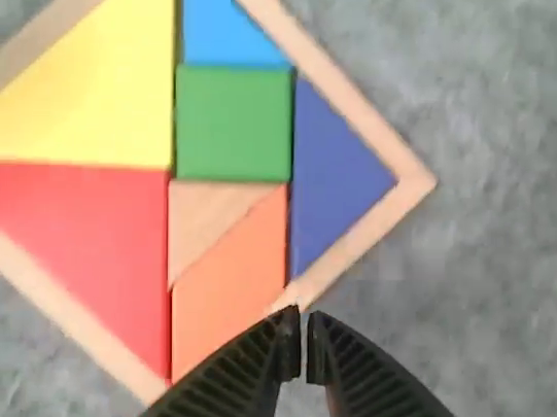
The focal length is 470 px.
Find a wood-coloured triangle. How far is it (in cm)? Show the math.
Position in the image: (207, 211)
Opposite edges: (172, 181), (222, 235)
Size in the image = √((222 − 172)² + (235 − 181)²) = 74 px
True size ≈ 2.3 cm
Depth = focal length × true size / size in the image = 470 × 2.3 / 74 = 14.6 cm
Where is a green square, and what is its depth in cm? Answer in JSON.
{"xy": [233, 120], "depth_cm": 14.8}
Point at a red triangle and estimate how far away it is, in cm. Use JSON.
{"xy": [82, 241], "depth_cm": 14.6}
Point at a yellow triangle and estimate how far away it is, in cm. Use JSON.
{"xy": [97, 97], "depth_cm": 14.8}
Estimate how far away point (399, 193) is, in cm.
15.9
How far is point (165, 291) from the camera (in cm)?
14.8
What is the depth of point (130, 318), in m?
0.147
